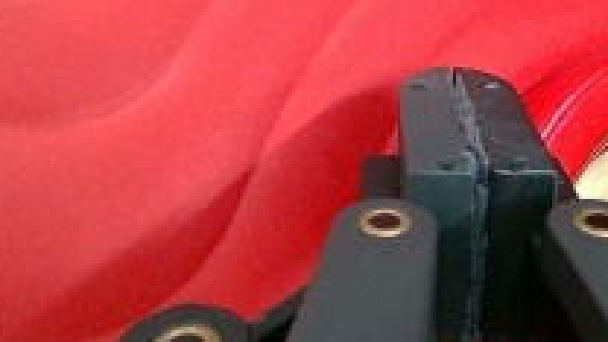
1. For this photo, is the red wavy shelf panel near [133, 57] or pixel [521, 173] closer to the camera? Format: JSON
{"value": "pixel [521, 173]"}
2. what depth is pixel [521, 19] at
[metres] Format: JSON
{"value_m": 0.124}
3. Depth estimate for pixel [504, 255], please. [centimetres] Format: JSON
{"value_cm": 8.1}
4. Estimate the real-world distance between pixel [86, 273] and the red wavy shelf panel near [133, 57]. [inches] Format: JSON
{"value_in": 1.2}
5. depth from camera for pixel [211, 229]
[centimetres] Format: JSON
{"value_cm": 10.1}
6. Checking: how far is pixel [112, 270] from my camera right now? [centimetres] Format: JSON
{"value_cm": 9.6}
